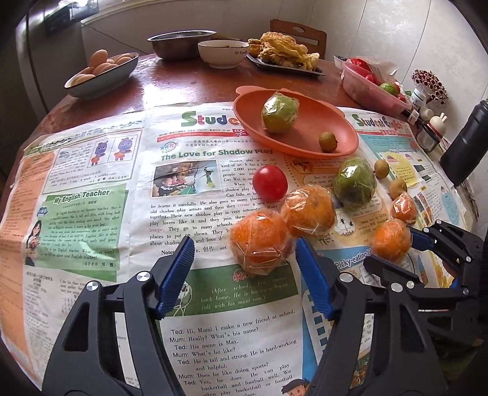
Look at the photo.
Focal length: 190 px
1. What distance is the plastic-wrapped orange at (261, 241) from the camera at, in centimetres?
about 10.2 cm
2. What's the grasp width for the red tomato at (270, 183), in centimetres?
about 2.7 cm
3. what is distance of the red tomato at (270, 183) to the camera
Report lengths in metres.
about 0.144 m
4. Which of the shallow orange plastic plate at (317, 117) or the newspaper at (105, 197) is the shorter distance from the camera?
the newspaper
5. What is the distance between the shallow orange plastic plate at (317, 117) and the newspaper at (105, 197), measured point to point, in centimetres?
about 27.5 cm
